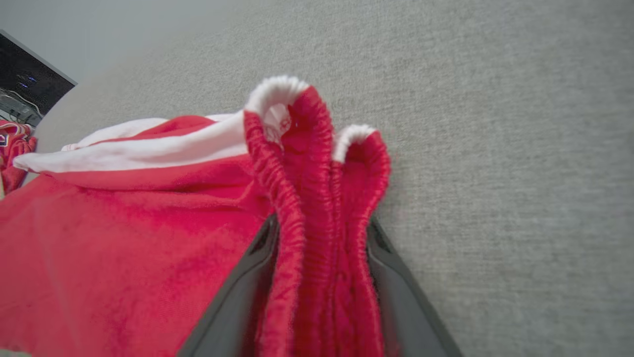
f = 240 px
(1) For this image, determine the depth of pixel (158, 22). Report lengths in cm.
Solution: 57.7cm
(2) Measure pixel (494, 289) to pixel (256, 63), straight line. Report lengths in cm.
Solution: 18.0cm
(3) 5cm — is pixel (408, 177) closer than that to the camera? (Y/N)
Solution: N
